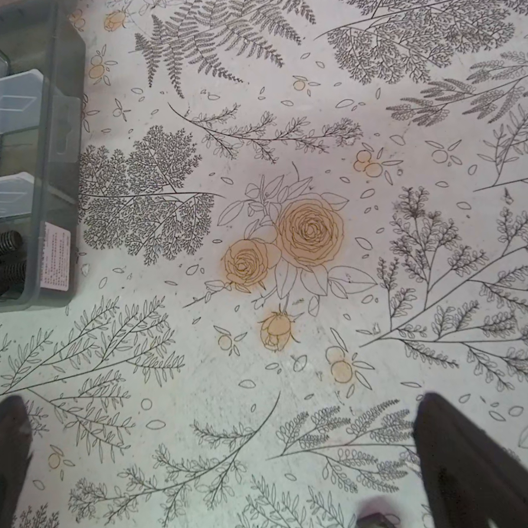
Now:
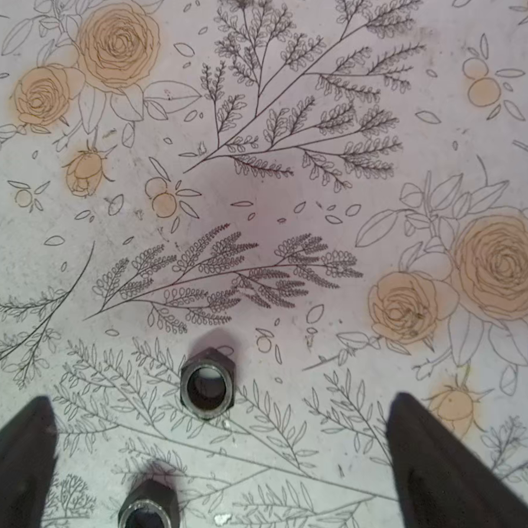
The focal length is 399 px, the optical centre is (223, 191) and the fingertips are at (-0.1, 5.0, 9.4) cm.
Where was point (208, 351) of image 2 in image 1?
[379, 517]
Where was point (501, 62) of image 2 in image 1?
out of view
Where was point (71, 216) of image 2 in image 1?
[262, 365]
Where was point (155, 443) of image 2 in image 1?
out of view
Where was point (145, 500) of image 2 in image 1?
out of view
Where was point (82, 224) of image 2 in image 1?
[271, 374]
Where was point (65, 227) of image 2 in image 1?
[257, 374]
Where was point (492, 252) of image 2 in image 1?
out of view
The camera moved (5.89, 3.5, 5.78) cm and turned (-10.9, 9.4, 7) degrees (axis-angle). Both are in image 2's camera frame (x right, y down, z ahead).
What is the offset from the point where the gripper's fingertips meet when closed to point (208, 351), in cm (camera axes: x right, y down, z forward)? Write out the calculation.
Same point in image 1: (379, 517)
Lens distortion: small
Corrected for the turn = (379, 517) rotated by (10.9, -9.4, -7) degrees = (322, 381)
Shift in x = 322 - 208 = 114 px
Pixels from centre = 322 - 223 = 99 px
Depth = (focal length × move right - pixels from centre × move ahead) / shift = (399 × 5.89 - 99 × 5.78) / 114 = (2350.11 - 572.22) / 114 = 1777.89 / 114 = 15.6 cm
Right of the camera ≈ -0.6 cm
Down from the camera ≈ 5.9 cm
Offset = (right, down, depth) - fingertips = (-0.6, 5.9, 15.6) - (-0.1, 5.0, 9.4) = (-0.5, 0.9, 6.2) cm
Would the fingertips close on that exact spot? no
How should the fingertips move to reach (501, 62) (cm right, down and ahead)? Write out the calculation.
Same point in image 1: out of view, so can't triangulate
Depth ≈ 16.3 cm
Right of the camera ≈ 11.4 cm
Down from the camera ≈ -5.0 cm
Offset = (right, down, depth) - fingertips = (11.4, -5.0, 16.3) - (-0.1, 5.0, 9.4) = (11.5, -10.0, 6.9) cm
Would the fingertips close on that exact spot? no
